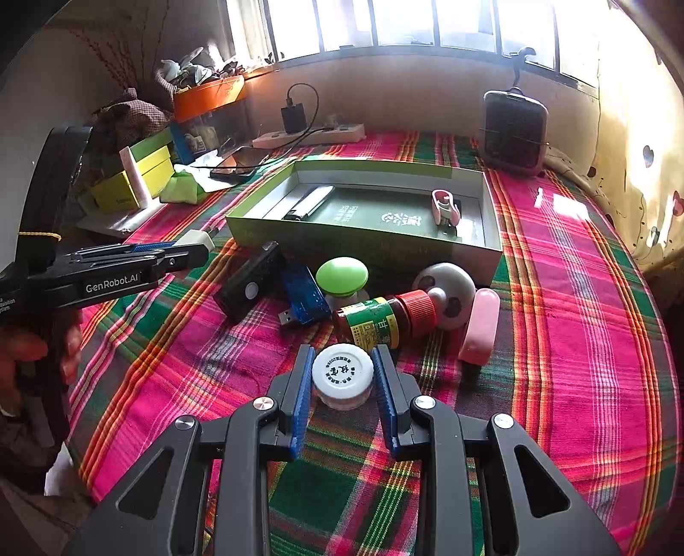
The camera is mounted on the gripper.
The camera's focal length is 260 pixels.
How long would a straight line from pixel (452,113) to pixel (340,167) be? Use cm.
37.5 cm
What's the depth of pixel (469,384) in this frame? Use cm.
13.3 cm
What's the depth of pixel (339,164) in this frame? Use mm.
305 mm
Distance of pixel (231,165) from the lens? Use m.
0.405 m
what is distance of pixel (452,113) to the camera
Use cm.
45.4 cm
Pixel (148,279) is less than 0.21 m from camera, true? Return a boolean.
True
